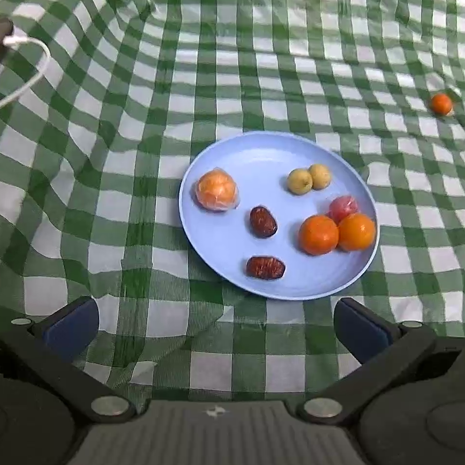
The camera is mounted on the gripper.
Which side of the photo, bottom or top, should a crop start from so that the yellow-green round fruit located at (x=298, y=183) disappears before the wrinkled red date located at (x=268, y=269)?
top
In this frame rotated by 180 degrees, is the wrinkled red date located at (x=268, y=269) to the right or left of the red fruit located at (x=344, y=205)?
right
